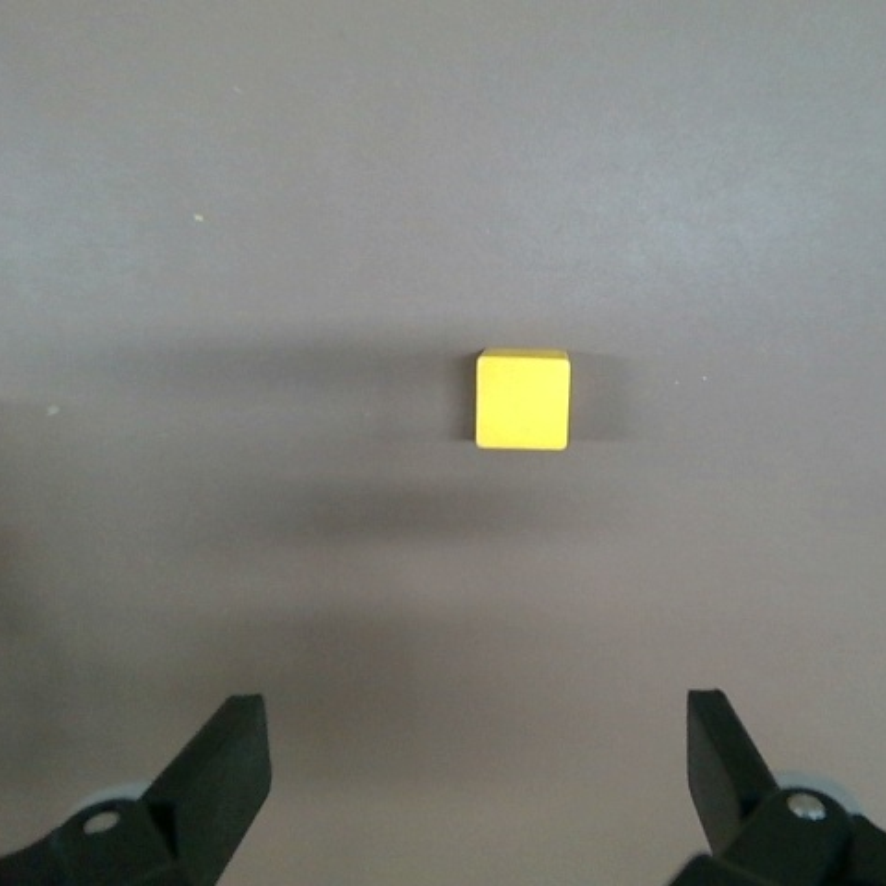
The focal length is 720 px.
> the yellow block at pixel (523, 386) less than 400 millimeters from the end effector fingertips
yep
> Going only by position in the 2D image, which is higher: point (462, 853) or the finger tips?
the finger tips
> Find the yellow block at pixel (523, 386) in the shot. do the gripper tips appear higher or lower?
lower
